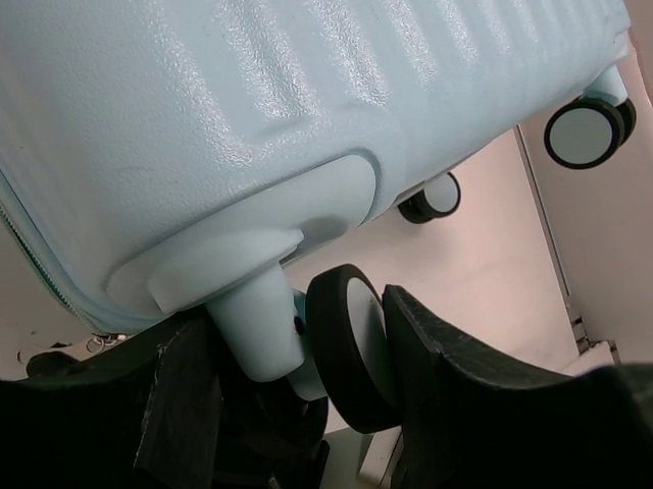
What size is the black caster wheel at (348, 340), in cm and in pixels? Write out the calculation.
Physical span ≈ 5.4 cm
Edges: (335, 268), (365, 433)
Span in the image = √((365 − 335)² + (433 − 268)²) = 168 px
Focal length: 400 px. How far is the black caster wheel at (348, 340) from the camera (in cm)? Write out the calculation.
Distance = focal length × physical span / span in the image = 400 × 5.4 / 168 = 12.9 cm
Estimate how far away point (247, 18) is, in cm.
11.5
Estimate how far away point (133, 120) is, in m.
0.10
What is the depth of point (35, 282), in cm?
26.6
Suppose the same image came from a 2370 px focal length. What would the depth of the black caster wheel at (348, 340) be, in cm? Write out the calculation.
Distance = focal length × physical span / span in the image = 2370 × 5.4 / 168 = 76.2 cm
